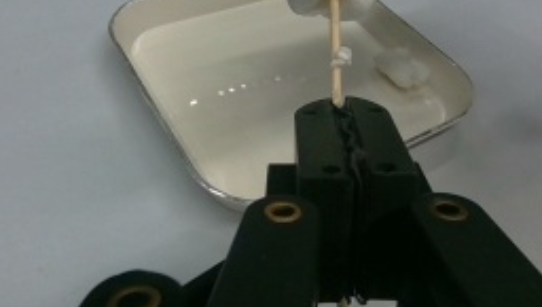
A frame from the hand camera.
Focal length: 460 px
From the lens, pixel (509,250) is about 64 mm away.
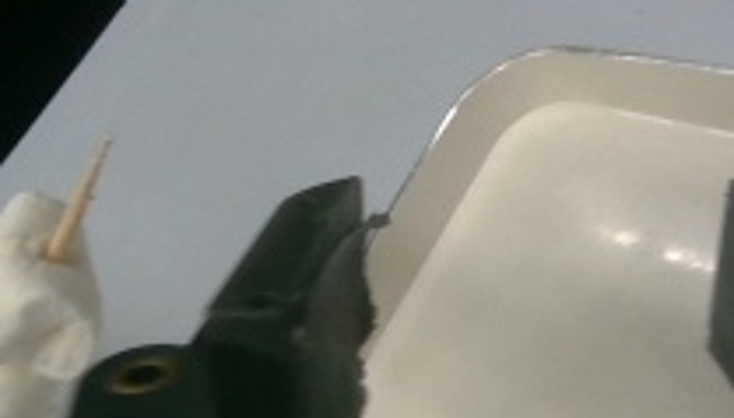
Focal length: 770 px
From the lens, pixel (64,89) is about 480 mm away.
